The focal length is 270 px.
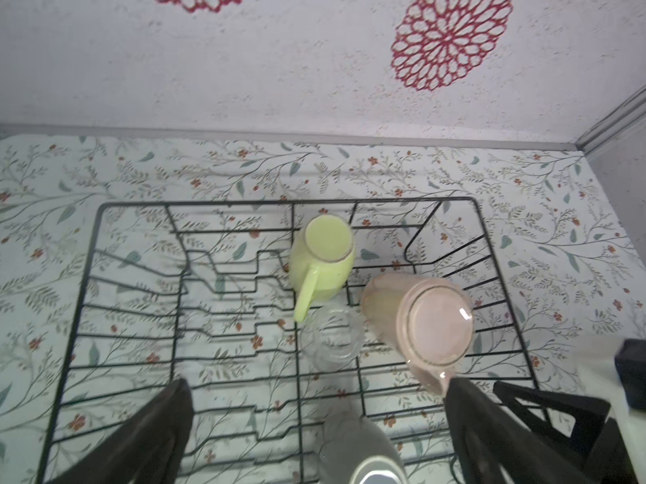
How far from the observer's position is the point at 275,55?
38.5 cm

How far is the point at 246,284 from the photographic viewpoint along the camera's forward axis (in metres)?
0.388

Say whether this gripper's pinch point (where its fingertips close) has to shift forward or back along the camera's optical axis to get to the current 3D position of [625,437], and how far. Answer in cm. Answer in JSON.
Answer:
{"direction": "forward", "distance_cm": 5.8}

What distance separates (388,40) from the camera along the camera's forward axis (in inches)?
15.20

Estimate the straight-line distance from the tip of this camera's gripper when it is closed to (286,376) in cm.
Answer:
28.2

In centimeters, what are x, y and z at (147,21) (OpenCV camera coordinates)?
(-21.2, -25.2, 32.9)

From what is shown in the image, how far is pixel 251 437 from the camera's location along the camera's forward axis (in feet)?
1.057

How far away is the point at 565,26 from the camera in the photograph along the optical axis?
397 mm

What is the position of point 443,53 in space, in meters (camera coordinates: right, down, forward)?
(0.186, -0.273, 0.411)

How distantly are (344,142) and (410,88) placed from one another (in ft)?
0.460

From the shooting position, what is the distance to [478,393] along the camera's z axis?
0.081m

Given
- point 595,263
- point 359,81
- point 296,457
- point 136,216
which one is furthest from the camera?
point 595,263

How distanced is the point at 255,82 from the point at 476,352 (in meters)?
0.500

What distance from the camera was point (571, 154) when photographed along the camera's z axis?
0.568 m

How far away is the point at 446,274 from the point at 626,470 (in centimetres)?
26.5

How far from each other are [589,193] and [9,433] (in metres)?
0.945

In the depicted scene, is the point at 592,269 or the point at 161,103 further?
the point at 592,269

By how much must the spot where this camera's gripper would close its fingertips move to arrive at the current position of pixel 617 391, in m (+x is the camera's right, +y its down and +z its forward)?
(0.166, 0.030, 0.056)

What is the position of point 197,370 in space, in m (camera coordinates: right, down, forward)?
(-0.156, 0.150, 0.342)

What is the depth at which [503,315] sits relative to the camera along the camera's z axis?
0.413 metres

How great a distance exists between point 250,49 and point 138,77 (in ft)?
0.543

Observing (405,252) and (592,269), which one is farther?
(592,269)

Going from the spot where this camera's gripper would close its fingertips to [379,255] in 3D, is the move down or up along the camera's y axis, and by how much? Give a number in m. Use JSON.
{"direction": "up", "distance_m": 0.029}

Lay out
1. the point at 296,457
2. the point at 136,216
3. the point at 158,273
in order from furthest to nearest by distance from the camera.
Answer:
the point at 136,216 > the point at 158,273 > the point at 296,457

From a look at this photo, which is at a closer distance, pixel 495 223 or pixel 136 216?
pixel 136 216

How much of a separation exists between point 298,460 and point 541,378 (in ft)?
1.153

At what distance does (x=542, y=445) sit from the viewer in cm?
6.3
